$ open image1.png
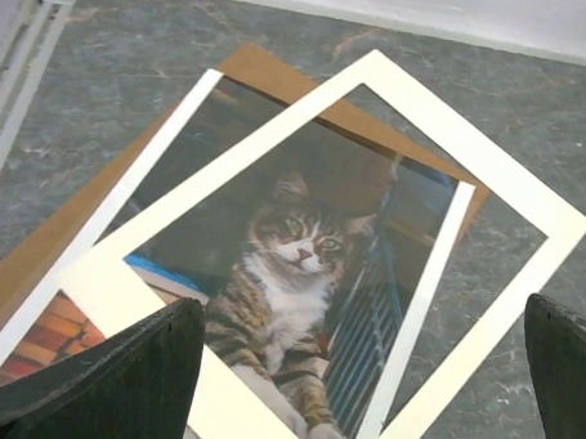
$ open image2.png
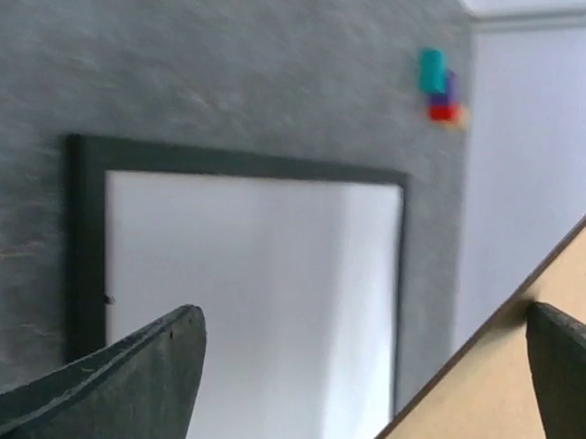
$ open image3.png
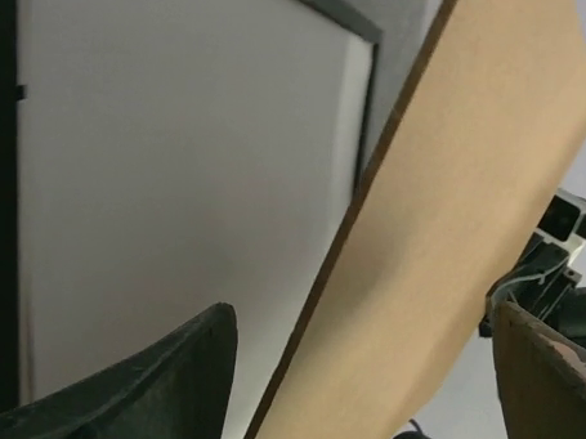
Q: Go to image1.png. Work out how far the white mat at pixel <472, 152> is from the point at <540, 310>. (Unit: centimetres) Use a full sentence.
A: The Euclidean distance from the white mat at pixel <472, 152> to the point at <540, 310> measures 46.3 cm.
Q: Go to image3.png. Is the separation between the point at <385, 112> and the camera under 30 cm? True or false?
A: false
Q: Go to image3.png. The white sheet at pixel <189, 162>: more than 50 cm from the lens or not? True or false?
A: false
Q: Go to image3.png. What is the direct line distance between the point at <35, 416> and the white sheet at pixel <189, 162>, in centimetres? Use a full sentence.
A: The distance of the point at <35, 416> from the white sheet at pixel <189, 162> is about 21.7 cm.
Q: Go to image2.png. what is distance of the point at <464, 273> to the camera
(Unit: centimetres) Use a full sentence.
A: From where the picture was taken, the point at <464, 273> is about 93.8 cm away.
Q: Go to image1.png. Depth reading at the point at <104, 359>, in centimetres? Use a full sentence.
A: From where the picture was taken, the point at <104, 359> is about 10.4 cm away.
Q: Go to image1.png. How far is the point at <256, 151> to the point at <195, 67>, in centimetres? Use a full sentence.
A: Measured point to point, the point at <256, 151> and the point at <195, 67> are 12.0 cm apart.
